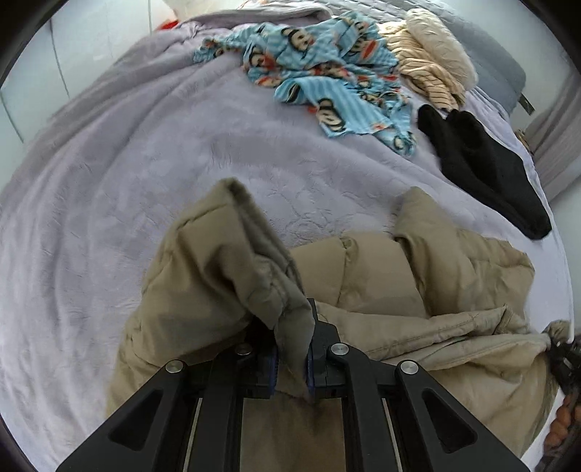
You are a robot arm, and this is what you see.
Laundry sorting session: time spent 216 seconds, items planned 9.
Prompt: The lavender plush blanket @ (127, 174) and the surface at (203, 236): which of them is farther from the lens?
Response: lavender plush blanket @ (127, 174)

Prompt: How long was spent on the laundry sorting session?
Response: 216 seconds

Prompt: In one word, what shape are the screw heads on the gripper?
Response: Round

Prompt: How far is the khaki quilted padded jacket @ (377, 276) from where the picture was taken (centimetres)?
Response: 16.2

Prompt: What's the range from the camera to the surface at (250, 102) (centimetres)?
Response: 28.1

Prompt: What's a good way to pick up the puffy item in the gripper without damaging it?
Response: Grip a thick fold of the fabric gently and lift slowly so it doesn't snag or tear.

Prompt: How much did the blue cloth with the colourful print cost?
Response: Can't tell from the photo

